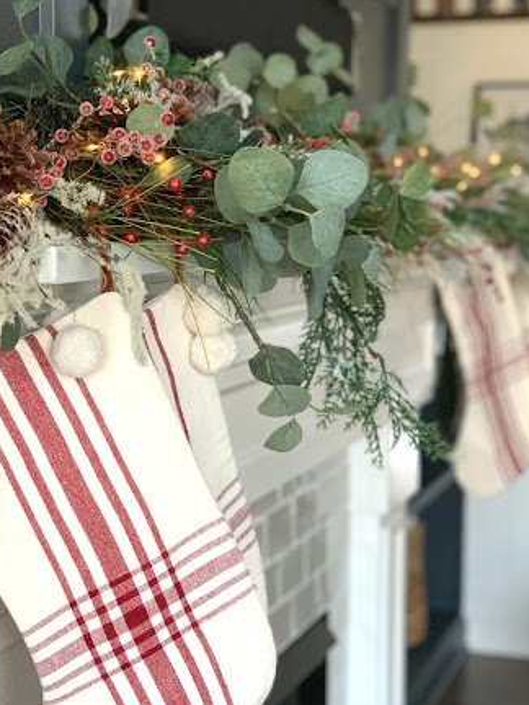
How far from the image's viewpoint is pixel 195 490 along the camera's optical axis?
1083mm

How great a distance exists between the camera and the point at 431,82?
3.90 metres

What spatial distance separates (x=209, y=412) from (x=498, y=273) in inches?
56.8

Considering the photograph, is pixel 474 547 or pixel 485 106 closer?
pixel 485 106

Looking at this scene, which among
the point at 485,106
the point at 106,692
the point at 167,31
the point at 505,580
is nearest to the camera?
the point at 106,692

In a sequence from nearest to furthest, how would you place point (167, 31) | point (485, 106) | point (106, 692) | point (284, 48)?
point (106, 692), point (167, 31), point (284, 48), point (485, 106)

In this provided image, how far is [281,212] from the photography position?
1081 millimetres

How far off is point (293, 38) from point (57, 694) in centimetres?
133

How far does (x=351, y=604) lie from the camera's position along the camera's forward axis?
7.65 ft

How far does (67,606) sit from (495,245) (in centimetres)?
176

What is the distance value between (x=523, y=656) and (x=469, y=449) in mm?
1680

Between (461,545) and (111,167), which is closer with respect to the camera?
(111,167)

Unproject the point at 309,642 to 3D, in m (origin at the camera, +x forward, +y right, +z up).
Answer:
(2.10, 0.07, -0.46)

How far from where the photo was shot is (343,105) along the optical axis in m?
1.47

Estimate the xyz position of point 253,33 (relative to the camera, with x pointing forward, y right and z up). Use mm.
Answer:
(1948, -16, 478)

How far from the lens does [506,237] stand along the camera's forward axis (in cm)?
266

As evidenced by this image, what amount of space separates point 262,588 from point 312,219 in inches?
17.2

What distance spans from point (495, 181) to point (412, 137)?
10.5 inches

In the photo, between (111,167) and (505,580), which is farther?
(505,580)

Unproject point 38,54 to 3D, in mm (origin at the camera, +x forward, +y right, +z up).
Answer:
(1156, -202, 266)

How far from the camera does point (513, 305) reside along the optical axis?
272cm

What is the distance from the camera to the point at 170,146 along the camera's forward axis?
1.14 metres

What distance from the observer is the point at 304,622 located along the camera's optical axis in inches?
82.5
